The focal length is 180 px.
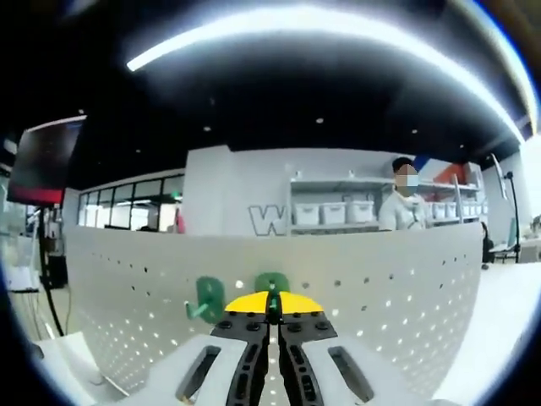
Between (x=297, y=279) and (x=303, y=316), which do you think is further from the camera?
(x=297, y=279)

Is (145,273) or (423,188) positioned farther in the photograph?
(423,188)

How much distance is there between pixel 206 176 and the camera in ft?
9.007

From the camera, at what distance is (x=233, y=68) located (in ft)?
4.503

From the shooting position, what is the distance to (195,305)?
0.429 feet

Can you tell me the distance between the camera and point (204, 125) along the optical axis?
223.0cm

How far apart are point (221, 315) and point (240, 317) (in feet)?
0.235

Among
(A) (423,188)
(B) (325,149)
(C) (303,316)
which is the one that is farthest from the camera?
(B) (325,149)

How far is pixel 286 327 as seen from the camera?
0.220 ft

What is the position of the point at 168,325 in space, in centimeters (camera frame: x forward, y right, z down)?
(12.9, -10.6, 11.6)

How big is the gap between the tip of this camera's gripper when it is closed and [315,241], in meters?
0.038

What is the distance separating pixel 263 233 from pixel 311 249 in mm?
2564

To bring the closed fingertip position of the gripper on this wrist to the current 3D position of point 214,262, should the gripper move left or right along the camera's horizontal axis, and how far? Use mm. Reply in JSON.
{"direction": "left", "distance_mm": 60}

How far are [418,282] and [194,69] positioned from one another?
2.151 metres

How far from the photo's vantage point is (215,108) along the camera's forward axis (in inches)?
76.19

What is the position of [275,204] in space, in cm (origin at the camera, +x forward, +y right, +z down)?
(271.8, 2.0, -7.7)

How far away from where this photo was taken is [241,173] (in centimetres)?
283.8

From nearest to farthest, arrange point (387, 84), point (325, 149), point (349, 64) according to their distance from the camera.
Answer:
point (349, 64) < point (387, 84) < point (325, 149)

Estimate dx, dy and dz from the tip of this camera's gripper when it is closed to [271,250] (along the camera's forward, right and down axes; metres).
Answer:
(0.007, -0.013, -0.024)

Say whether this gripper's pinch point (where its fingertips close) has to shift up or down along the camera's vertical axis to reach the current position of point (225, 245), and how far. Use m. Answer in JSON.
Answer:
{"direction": "up", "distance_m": 0.026}

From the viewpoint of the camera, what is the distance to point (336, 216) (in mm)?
2013

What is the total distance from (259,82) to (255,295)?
2.062 meters

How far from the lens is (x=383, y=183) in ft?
7.057

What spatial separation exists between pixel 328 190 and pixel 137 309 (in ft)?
8.369

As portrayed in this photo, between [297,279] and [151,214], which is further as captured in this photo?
[151,214]

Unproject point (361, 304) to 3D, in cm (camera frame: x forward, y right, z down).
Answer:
(12.2, 7.3, 7.9)

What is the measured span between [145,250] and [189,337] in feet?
0.317
